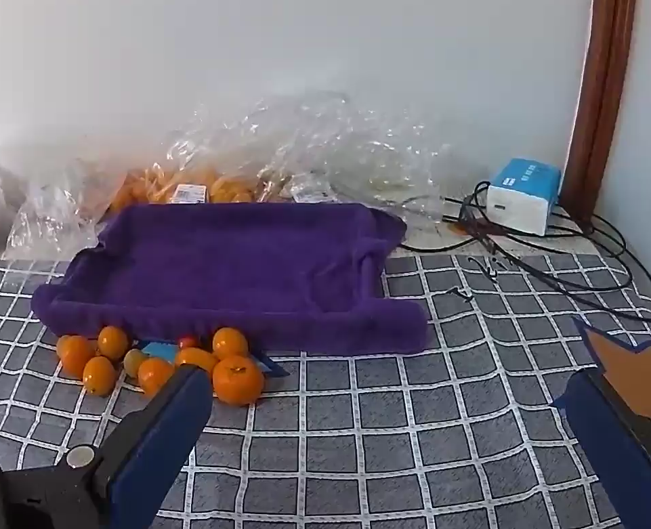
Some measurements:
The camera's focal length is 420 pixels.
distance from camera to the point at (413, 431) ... 0.301 metres
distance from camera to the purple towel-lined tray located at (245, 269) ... 0.469 metres
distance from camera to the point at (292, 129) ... 0.599 metres
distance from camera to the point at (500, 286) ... 0.437 metres
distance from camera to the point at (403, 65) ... 0.576 metres
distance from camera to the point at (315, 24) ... 0.546 metres
